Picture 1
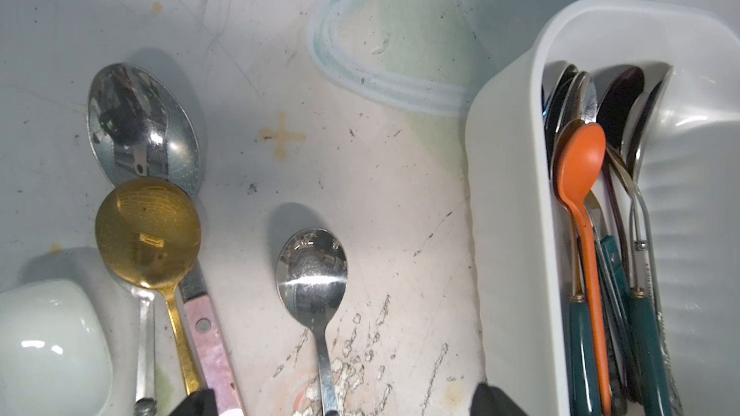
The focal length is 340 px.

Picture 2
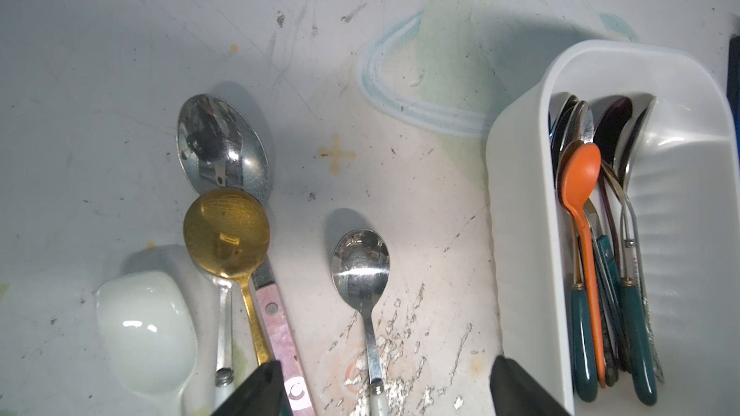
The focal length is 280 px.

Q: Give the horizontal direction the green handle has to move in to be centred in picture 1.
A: Left
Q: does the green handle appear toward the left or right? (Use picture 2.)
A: Right
